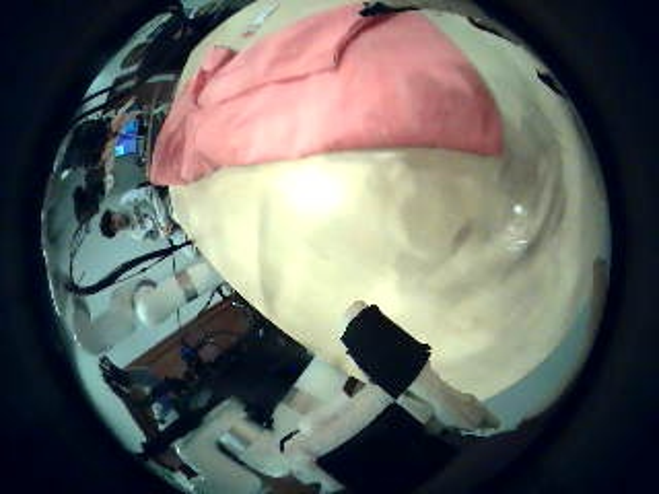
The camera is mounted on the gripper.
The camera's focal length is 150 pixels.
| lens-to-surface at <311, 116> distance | 5.0 in |
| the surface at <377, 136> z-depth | 4.3 in |
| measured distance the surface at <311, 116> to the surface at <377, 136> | 2.8 in |
